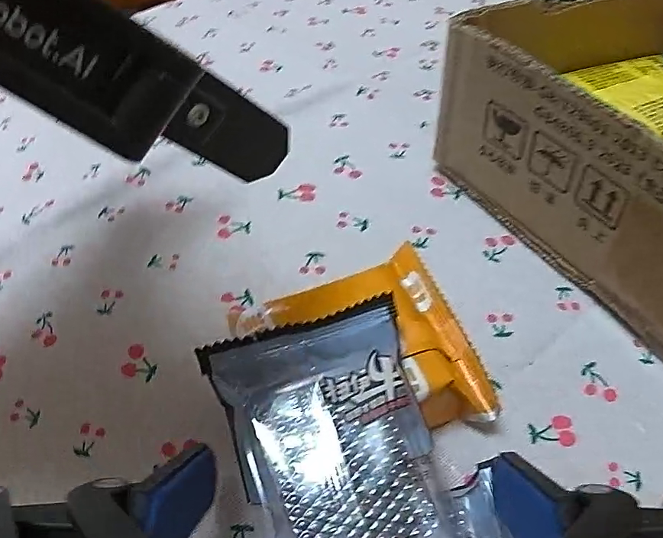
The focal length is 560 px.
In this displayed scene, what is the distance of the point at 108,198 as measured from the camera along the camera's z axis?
260 mm

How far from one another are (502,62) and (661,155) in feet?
0.227

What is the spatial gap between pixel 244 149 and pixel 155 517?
0.083 metres

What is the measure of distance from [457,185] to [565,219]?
2.51 inches

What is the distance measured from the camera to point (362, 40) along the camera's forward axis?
0.361 m

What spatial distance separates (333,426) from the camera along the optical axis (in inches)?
5.59

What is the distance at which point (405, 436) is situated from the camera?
140mm

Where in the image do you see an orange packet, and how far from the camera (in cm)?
(435, 322), 18.2 cm

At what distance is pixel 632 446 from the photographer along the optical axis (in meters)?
0.173

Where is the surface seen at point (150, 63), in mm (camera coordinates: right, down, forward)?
(-30, -35, 88)

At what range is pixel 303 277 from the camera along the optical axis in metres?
0.226

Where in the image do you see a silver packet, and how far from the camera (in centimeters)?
[342, 443], 13.9 centimeters

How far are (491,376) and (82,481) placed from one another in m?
0.147

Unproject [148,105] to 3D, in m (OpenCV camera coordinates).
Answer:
(-0.031, -0.028, 0.091)

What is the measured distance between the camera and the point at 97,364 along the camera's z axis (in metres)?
0.199

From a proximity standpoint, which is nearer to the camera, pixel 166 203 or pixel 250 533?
pixel 250 533

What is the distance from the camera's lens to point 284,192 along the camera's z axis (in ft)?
0.850

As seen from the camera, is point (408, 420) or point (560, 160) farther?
point (560, 160)

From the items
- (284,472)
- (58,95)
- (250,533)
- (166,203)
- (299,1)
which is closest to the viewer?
(58,95)
